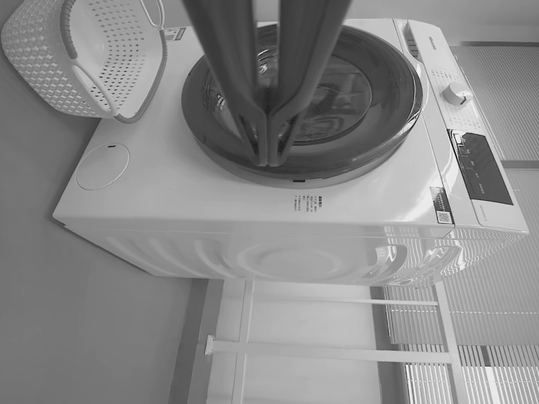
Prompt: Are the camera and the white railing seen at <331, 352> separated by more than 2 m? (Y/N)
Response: N

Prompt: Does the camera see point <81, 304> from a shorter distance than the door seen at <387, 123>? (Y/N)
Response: N

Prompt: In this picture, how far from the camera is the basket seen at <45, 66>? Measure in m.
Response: about 0.386 m

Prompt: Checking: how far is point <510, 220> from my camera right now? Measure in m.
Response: about 0.415 m

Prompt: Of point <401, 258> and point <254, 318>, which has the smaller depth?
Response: point <401, 258>

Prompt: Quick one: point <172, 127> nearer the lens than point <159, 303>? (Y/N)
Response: Y

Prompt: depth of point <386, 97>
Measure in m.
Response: about 0.510 m

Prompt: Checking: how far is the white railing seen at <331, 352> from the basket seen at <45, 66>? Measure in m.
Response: about 1.107 m

